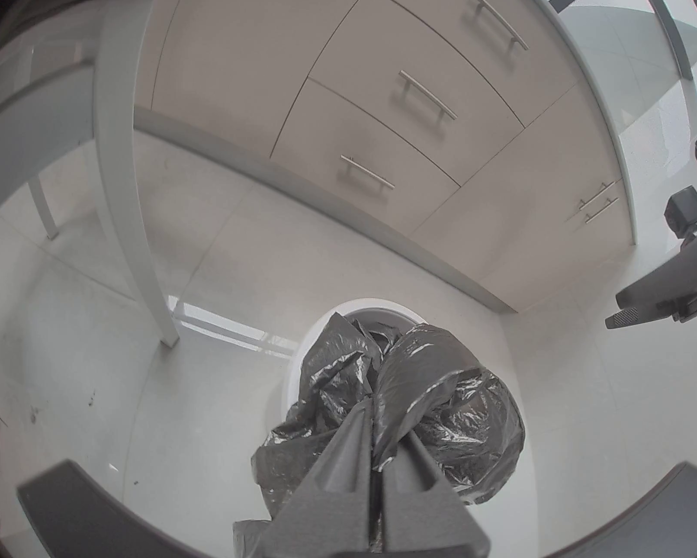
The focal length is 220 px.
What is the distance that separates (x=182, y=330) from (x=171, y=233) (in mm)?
220

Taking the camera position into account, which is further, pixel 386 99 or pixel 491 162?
pixel 491 162

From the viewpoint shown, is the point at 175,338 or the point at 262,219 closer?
the point at 175,338

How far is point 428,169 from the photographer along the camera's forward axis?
50.8 centimetres

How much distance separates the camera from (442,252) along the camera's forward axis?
0.71 meters

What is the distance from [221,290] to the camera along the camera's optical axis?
41.8cm

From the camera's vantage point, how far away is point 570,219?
0.52 metres

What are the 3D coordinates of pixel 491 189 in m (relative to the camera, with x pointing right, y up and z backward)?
(0.384, 0.250, -0.516)

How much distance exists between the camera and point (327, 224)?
2.293 ft

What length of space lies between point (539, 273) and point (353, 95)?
3.005 feet

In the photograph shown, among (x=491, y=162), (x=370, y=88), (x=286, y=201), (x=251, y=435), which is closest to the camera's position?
(x=251, y=435)

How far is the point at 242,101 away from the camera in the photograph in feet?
1.36

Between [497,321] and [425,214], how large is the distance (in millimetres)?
806

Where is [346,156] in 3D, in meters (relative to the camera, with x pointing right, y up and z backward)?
(-0.009, 0.298, -0.513)

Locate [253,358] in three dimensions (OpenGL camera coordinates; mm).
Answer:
(-175, -142, -381)

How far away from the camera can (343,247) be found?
0.68 meters

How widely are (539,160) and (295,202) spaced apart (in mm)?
704

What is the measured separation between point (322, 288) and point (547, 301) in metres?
1.05

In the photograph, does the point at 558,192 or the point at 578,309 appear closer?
the point at 558,192

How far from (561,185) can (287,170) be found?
0.80 meters

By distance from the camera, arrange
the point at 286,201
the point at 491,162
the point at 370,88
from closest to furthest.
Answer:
the point at 370,88 < the point at 491,162 < the point at 286,201

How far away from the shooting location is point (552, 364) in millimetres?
700

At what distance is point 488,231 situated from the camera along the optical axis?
0.62 metres
